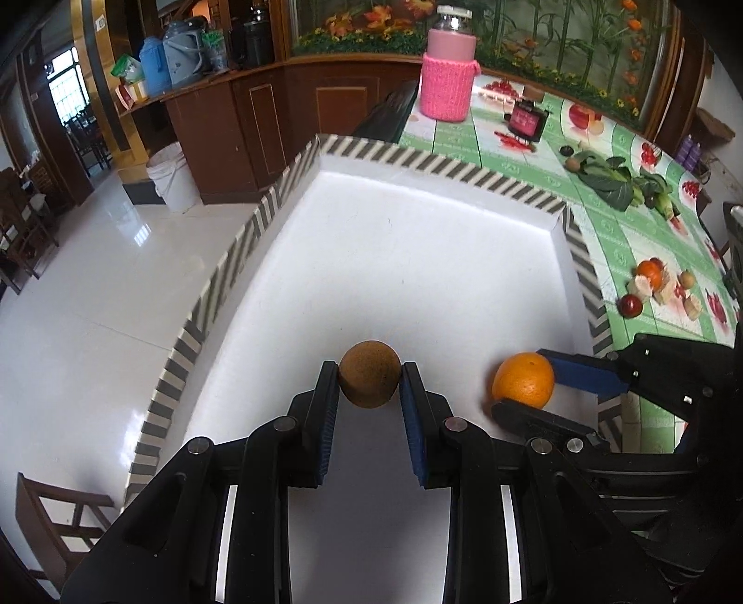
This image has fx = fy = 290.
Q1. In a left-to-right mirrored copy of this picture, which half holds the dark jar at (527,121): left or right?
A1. left

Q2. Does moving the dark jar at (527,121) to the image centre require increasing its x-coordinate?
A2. no

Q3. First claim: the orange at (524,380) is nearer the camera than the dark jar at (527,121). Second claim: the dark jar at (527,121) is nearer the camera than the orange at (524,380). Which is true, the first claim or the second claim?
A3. the first claim

